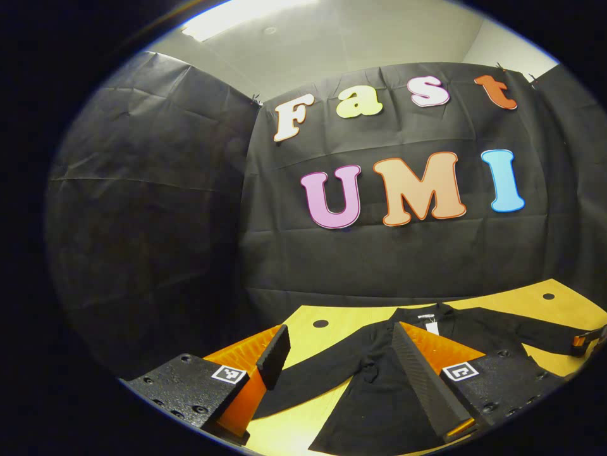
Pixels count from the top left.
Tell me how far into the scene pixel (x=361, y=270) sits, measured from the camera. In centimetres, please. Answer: 77.7 cm.
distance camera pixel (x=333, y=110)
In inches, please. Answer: 32.8 in.
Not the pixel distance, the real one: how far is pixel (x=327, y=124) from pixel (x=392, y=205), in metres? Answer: 0.554 m.
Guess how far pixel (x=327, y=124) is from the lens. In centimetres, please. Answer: 85.2 cm.
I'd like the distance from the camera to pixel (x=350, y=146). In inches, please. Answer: 30.9 in.
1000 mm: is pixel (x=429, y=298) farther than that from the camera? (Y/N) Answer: N.
